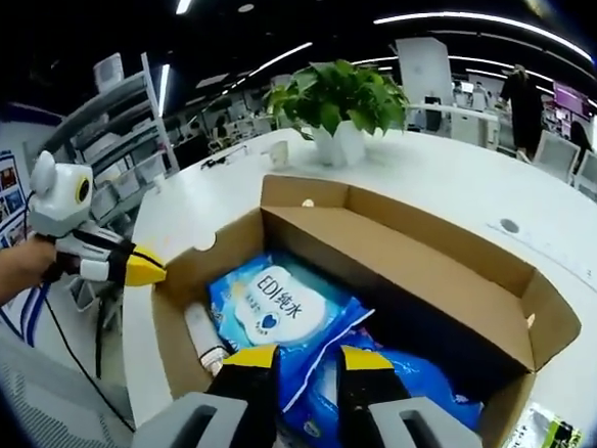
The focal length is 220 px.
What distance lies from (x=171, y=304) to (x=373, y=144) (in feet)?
2.538

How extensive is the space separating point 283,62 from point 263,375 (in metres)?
6.835

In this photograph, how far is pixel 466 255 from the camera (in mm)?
194

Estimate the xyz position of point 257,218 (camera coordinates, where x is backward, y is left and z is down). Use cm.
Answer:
(-24.9, 4.8, -0.7)

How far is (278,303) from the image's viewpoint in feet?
0.614

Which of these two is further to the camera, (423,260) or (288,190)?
(288,190)

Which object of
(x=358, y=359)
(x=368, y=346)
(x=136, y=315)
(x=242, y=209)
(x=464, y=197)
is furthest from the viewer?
(x=242, y=209)

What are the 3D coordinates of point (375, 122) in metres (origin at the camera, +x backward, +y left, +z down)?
(-0.481, -0.190, -0.262)

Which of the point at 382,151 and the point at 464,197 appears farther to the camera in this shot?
the point at 382,151

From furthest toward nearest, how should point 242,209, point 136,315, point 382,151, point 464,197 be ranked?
point 382,151 > point 242,209 > point 464,197 > point 136,315

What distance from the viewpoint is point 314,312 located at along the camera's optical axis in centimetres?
16.3

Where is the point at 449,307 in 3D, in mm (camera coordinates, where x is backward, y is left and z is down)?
(-98, -89, 47)

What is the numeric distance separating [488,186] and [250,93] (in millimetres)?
6630

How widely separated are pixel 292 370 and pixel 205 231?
37.7 centimetres

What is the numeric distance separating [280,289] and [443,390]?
0.165m

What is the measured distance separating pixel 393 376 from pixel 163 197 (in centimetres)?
101.9

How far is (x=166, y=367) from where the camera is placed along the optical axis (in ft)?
0.329

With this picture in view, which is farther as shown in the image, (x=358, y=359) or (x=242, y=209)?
(x=242, y=209)

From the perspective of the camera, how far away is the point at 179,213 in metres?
0.586

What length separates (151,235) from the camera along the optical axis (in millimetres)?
507

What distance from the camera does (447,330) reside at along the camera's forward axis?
92 mm

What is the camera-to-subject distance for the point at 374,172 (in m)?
0.500

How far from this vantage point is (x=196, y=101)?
16.136 feet
